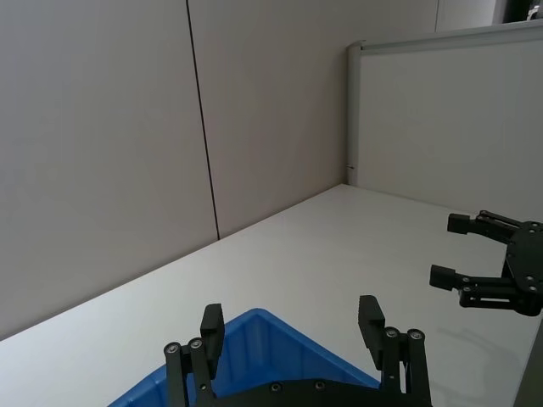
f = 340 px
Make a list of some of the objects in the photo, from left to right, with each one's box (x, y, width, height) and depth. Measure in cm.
1. white partition panel: [0, 0, 216, 337], 48.1 cm
2. blue plastic bin: [110, 309, 269, 98], 36.2 cm
3. white partition panel: [350, 21, 193, 199], 68.6 cm

